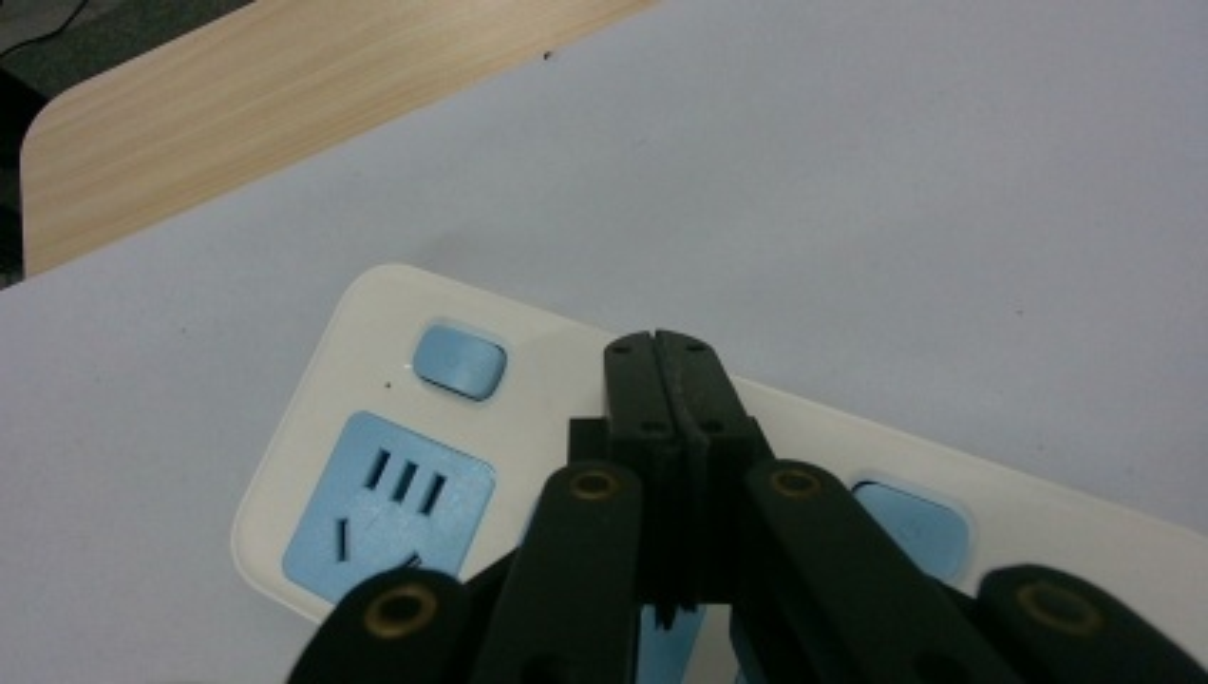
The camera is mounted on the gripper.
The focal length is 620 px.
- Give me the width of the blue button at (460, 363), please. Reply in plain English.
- Something like 11 mm.
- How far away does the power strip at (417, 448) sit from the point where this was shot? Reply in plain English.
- The power strip at (417, 448) sits about 117 mm away.
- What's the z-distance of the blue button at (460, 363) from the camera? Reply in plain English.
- Around 119 mm.
